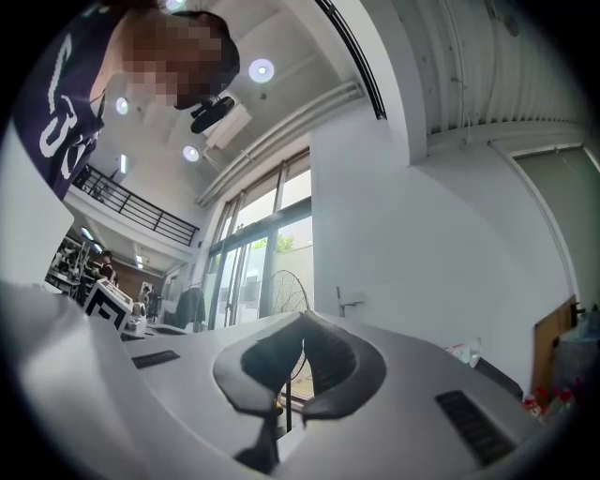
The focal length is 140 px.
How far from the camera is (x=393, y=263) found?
98.1 cm

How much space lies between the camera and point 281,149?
10.686 ft

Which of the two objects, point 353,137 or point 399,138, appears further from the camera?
point 353,137

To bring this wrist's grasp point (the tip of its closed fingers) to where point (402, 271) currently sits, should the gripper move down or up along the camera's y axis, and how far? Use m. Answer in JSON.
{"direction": "down", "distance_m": 0.177}

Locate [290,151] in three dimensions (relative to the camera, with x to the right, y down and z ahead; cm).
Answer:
(-29.1, -232.7, 332.9)

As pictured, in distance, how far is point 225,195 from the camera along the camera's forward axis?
4.408 metres

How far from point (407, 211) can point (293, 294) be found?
5.074 feet

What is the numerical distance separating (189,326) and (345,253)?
3689 millimetres

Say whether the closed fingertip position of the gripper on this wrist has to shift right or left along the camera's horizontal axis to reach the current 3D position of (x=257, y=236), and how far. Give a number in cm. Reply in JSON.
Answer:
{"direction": "left", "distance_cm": 86.7}

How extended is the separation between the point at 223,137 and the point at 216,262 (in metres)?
3.640

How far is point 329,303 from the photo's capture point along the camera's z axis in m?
1.125

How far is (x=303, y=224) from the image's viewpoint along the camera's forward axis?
2.228 m

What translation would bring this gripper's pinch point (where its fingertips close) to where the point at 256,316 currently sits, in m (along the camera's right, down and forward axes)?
(-0.675, 1.098, 1.848)

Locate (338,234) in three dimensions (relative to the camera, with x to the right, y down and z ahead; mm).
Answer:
(370, -58, 1371)

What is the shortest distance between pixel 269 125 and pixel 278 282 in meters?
4.154

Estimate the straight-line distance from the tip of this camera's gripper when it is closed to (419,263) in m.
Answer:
1.171

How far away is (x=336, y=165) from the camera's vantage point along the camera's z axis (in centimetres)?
186.9

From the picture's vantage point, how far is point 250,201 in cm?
375.4

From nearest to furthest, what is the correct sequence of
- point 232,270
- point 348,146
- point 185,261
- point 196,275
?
1. point 348,146
2. point 232,270
3. point 196,275
4. point 185,261

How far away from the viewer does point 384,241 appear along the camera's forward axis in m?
1.091

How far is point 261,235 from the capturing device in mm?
2698

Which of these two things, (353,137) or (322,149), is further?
(322,149)

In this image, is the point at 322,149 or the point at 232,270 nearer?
the point at 322,149

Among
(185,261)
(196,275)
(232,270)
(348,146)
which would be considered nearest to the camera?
(348,146)

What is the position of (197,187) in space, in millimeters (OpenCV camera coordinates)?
(-4073, -2070, 4639)

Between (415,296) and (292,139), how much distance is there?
12.745ft

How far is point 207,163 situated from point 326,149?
4351mm
